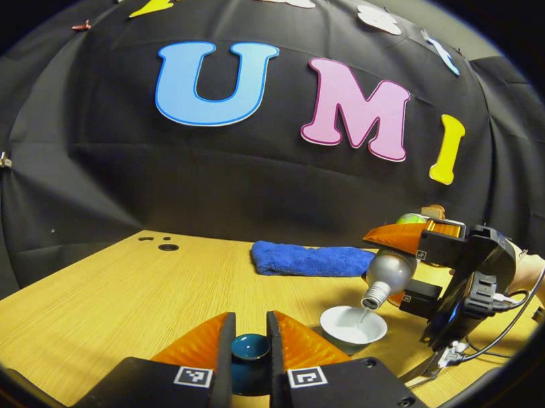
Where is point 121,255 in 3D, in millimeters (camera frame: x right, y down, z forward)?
(-326, 125, 363)

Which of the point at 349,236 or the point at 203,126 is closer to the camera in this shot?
the point at 203,126

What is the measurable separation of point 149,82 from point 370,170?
69.6 cm

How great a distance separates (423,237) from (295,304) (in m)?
0.22

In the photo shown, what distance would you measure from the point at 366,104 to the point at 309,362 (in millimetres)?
683

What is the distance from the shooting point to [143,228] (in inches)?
22.58

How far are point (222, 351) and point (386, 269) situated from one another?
0.652ft

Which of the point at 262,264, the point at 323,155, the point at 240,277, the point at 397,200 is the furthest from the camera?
the point at 397,200

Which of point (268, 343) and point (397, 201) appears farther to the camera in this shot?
point (397, 201)

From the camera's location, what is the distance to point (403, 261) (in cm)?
20.8

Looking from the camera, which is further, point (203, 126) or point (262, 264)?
point (203, 126)

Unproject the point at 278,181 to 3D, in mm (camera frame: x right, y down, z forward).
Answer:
(16, -70, 569)

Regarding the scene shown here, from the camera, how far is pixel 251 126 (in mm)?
514

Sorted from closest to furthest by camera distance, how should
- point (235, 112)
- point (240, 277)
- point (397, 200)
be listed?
point (240, 277), point (235, 112), point (397, 200)

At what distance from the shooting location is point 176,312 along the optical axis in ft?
0.73

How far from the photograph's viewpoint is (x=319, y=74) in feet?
1.61

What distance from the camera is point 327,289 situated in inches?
14.47

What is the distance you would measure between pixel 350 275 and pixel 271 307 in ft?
0.78

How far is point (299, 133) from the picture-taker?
0.54 m

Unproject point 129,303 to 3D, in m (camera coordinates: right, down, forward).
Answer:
(-0.190, 0.153, 0.209)

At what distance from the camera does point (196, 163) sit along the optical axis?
52.3 cm

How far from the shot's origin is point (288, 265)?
0.42 metres

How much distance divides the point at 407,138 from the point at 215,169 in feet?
2.07
